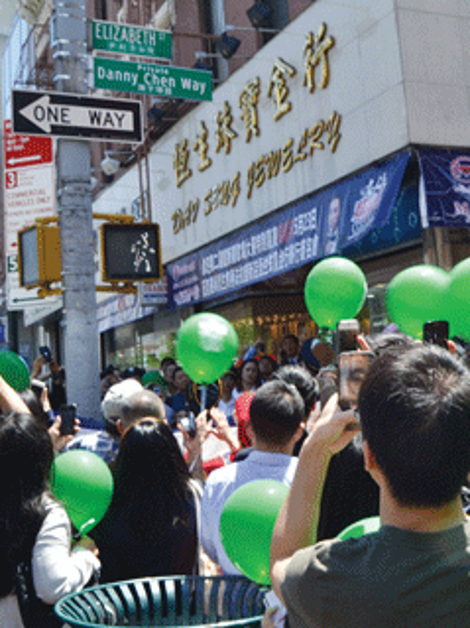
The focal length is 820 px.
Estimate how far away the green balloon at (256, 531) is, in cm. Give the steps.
Edge pixels: (274, 480), (254, 582)
Actual size ≈ 33.1 cm
Apparent size = sqrt((274 - 254)^2 + (582 - 480)^2) = 104 px
Distance = focal length * actual size / apparent size = 820 * 33.1 / 104 = 261.0 cm
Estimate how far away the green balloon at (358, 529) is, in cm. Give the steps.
Edge pixels: (336, 538), (380, 521)
Actual size ≈ 11.7 cm
Apparent size = sqrt((380 - 336)^2 + (538 - 521)^2) = 47 px
Distance = focal length * actual size / apparent size = 820 * 11.7 / 47 = 204.1 cm
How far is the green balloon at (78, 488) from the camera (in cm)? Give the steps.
Edge pixels: (82, 449), (82, 537)
Actual size ≈ 34.9 cm
Apparent size = 537 - 449 = 88 px
Distance = focal length * actual size / apparent size = 820 * 34.9 / 88 = 325.2 cm
